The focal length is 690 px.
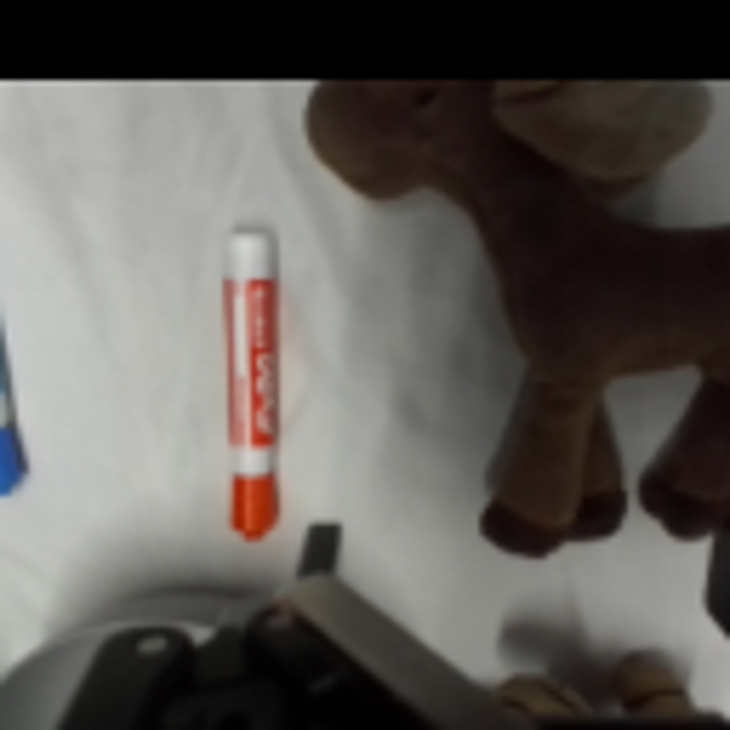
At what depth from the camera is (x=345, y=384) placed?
10.96 inches

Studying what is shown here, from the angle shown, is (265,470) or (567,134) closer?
(567,134)

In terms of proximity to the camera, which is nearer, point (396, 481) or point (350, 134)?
point (350, 134)

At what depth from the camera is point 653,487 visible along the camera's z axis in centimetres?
25.9

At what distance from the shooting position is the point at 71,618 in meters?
0.306

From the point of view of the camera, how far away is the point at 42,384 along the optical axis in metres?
0.292

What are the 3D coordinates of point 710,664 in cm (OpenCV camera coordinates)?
(14.9, 12.9, 28.0)

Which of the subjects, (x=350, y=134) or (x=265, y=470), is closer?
(x=350, y=134)

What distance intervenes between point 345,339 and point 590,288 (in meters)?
0.100

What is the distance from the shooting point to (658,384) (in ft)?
0.874

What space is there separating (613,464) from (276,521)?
0.137m

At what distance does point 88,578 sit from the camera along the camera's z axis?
302mm

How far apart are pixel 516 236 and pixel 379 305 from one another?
0.069 meters

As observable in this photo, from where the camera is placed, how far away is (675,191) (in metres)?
0.256

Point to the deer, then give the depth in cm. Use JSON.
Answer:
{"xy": [607, 270], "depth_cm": 21.4}

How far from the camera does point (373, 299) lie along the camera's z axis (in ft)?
0.894

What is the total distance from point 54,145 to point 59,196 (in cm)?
1.8

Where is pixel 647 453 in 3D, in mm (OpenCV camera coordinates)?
(113, 35, 270)
